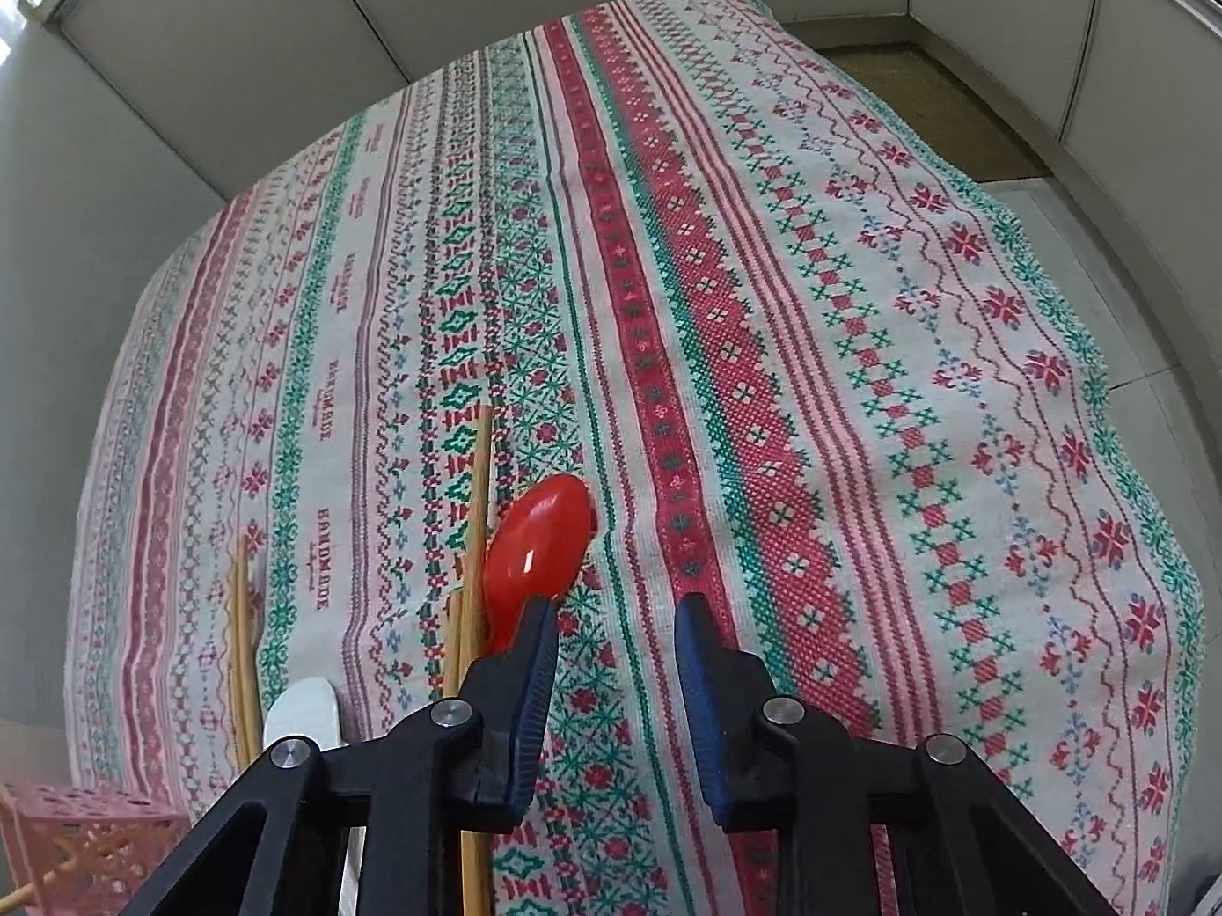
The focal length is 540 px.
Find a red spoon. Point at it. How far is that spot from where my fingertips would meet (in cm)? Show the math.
Where the fingertips would meet: at (623, 620), depth ≈ 12.9 cm
Red spoon: at (539, 542), depth ≈ 14.9 cm
Forward = object depth - fingertip depth = 14.9 - 12.9 = 2.0 cm
Right of the fingertips ≈ -2.3 cm
Down from the fingertips ≈ -1.7 cm
Total distance = sqrt(forward^2 + right^2 + down^2) = sqrt(2.0^2 + (-2.3)^2 + (-1.7)^2) = 3.5 cm
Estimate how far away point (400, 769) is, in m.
0.064
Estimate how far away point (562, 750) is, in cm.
13.6
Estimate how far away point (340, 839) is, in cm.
6.2
